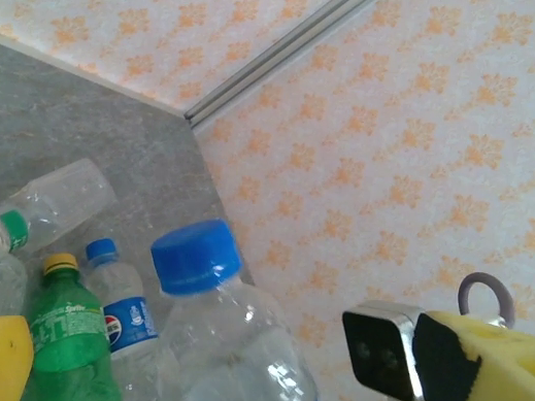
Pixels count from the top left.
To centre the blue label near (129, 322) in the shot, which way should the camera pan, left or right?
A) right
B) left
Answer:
B
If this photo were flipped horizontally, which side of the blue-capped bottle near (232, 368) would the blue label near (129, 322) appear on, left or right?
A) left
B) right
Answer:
B
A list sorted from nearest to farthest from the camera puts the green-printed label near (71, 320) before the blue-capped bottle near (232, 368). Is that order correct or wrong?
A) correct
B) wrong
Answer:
B
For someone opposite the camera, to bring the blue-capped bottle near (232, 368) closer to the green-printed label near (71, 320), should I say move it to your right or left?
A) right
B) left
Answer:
A
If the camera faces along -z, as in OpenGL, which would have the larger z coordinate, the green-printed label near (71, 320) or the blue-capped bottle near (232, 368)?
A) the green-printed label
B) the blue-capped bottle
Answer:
B
